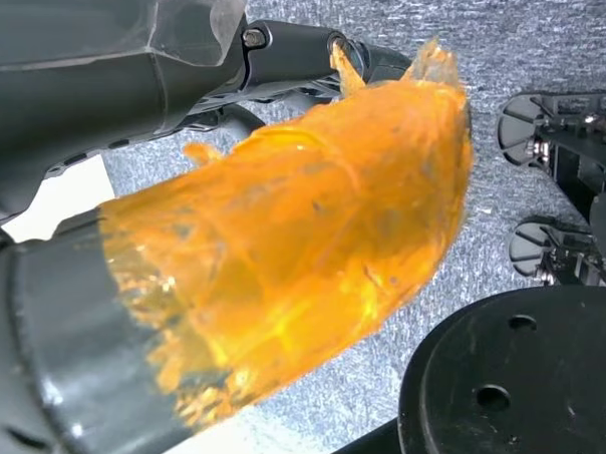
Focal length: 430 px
Q1. How far does the spot at (604,79) lie from the point of view of this shot?
A1. 54.0 cm

Q2. Which is the far one, the spot at (539,77) or the spot at (491,177)?
A2. the spot at (491,177)

Q3. Please tell me the depth of the spot at (545,106) as seen from the camera.
A3. 57.7 cm

Q4. How far apart are the spot at (490,237) and the spot at (491,177) in real space, point to point?
A4. 10.9 cm

Q5. The spot at (490,237): more than 60 cm from the lens or not? Return a boolean.
A5. true

Q6. how far is the spot at (545,106) from the spot at (479,92) in real life
A6. 9.6 cm

Q7. what is distance between the spot at (485,125) and the spot at (604,79)
A7. 15.8 cm

